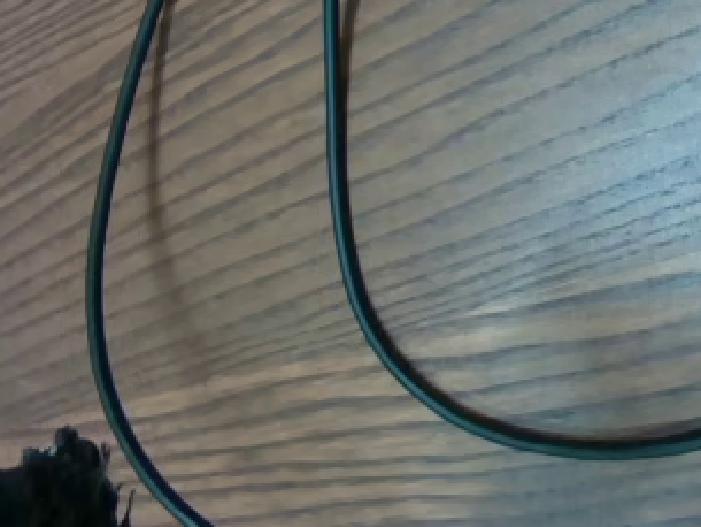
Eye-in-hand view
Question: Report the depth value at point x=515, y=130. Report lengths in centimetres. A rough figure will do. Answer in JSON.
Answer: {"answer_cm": 20}

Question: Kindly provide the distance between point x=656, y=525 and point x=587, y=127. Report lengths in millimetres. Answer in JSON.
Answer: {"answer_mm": 104}

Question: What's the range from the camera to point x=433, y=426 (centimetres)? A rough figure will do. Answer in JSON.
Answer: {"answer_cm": 22}

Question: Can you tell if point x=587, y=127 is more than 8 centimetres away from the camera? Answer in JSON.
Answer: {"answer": true}

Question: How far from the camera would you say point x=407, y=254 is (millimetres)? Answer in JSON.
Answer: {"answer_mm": 216}

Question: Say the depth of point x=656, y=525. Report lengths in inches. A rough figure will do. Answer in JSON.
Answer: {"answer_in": 7}

